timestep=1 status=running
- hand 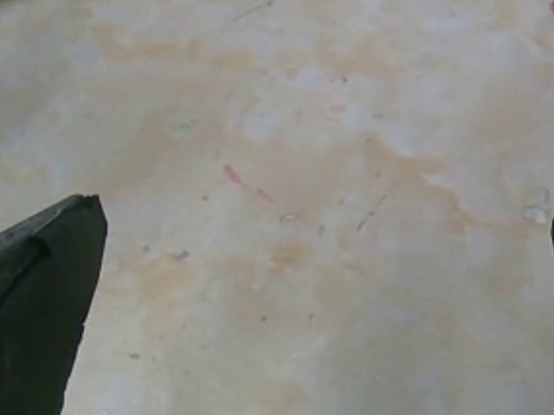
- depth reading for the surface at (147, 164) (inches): 12.1
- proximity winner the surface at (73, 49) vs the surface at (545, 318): surface at (545, 318)
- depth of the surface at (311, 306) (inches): 10.4
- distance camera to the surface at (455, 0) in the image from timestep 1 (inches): 11.3
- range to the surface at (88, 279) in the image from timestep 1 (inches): 6.0
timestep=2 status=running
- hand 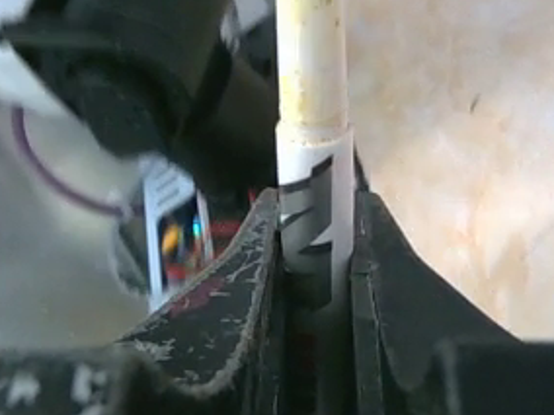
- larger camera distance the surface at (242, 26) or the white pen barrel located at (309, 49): surface at (242, 26)
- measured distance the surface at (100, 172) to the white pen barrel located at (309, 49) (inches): 16.5
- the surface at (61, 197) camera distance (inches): 20.2
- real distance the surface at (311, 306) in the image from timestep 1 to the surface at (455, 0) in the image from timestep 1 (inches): 5.1
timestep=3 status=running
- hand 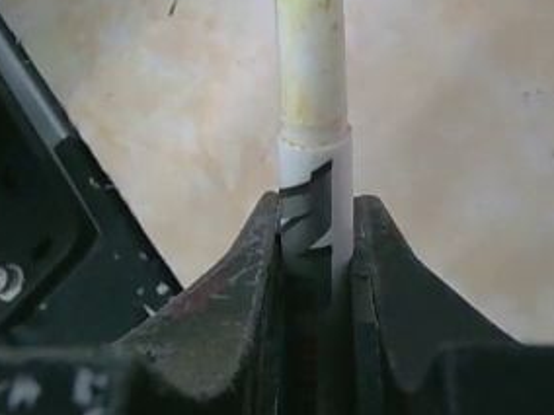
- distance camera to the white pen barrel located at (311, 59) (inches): 4.0
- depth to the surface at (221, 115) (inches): 11.1
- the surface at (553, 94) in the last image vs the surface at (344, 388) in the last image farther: surface at (553, 94) in the last image
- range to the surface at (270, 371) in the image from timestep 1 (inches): 10.3
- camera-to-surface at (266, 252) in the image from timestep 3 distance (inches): 4.4
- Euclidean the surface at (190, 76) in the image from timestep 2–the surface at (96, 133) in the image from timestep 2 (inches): 2.0
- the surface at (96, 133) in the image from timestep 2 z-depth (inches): 12.8
